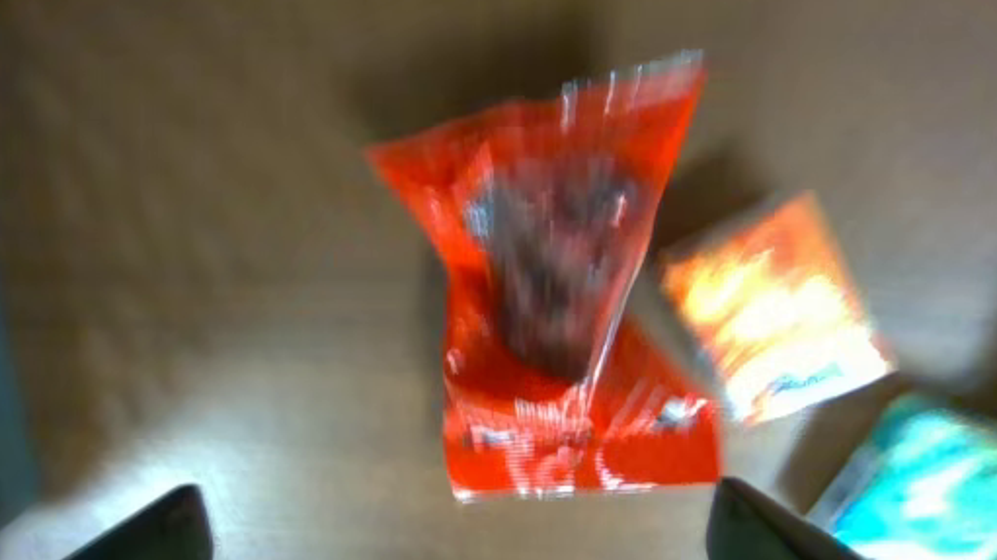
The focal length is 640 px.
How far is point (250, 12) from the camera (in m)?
0.25
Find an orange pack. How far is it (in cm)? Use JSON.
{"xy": [759, 289], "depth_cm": 22.6}
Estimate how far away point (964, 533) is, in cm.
23.6
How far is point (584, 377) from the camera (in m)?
0.22
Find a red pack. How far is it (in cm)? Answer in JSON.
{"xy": [529, 184], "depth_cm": 21.5}
